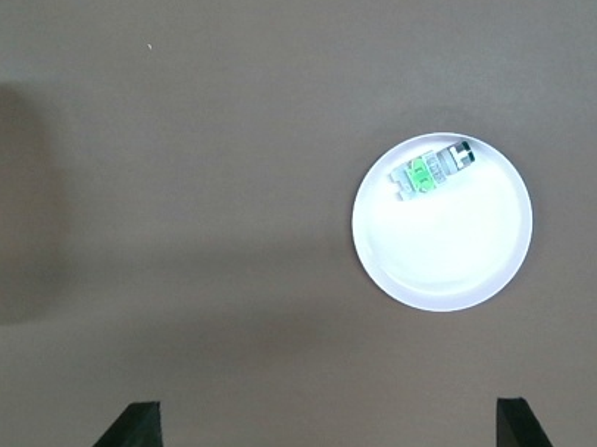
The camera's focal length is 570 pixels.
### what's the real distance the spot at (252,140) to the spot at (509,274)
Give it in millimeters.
301 mm

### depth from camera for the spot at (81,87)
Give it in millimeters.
619 mm

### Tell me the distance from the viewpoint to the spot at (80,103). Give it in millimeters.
621 mm

